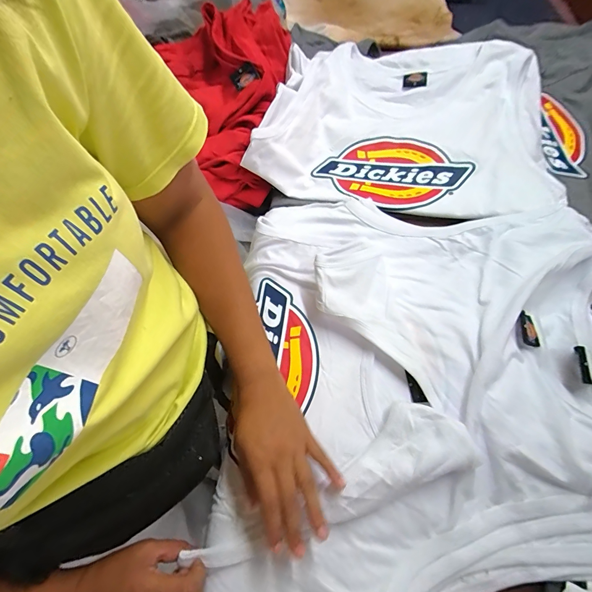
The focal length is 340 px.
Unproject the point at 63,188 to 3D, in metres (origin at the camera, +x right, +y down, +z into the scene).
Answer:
(-0.119, -0.055, 0.171)

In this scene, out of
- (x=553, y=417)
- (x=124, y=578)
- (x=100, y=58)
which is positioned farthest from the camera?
(x=553, y=417)

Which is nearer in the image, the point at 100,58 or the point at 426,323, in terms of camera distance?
the point at 100,58

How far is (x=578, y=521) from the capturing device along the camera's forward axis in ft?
1.063

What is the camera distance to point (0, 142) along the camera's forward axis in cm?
14.8

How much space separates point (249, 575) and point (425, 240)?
17.78 inches

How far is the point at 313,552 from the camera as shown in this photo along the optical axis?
1.090 ft

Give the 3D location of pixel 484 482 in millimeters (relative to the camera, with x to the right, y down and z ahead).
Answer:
(194, 192, 346)

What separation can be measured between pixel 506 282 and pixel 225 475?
1.374 ft

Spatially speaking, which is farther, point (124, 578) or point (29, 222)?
point (124, 578)

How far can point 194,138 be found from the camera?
27.2 cm

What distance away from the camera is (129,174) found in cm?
25.0

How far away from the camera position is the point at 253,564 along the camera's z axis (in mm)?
332

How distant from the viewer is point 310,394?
1.300ft

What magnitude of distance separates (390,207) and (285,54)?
0.323m

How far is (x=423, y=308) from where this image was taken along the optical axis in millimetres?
443

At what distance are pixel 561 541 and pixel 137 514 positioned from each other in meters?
0.413

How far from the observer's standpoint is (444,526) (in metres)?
0.339

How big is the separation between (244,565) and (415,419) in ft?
0.735

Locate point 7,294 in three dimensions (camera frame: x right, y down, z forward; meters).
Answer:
(-0.139, -0.001, 0.161)

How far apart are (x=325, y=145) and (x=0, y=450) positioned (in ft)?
1.862

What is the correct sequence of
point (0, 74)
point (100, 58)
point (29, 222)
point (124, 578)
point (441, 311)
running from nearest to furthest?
point (0, 74), point (29, 222), point (100, 58), point (124, 578), point (441, 311)

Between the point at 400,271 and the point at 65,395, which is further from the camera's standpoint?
the point at 400,271
